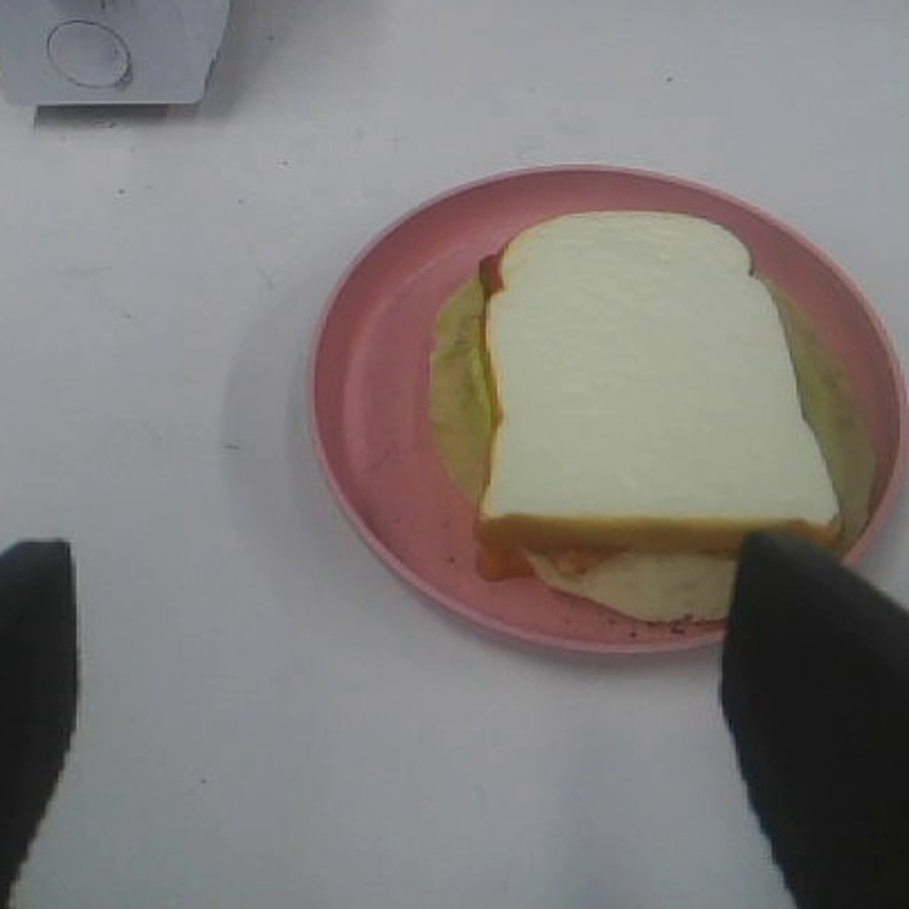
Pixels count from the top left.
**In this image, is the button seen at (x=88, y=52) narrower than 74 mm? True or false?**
True

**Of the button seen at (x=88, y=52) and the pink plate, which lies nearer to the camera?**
The pink plate

